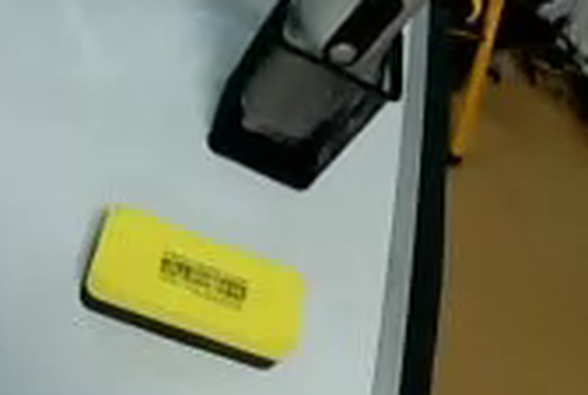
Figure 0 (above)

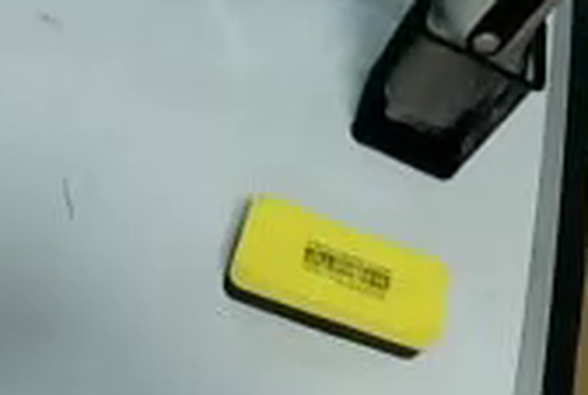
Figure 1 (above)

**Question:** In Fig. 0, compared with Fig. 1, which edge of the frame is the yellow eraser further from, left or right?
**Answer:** right

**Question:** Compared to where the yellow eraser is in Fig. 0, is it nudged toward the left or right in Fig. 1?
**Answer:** right

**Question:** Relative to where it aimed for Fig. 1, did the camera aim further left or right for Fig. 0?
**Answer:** right

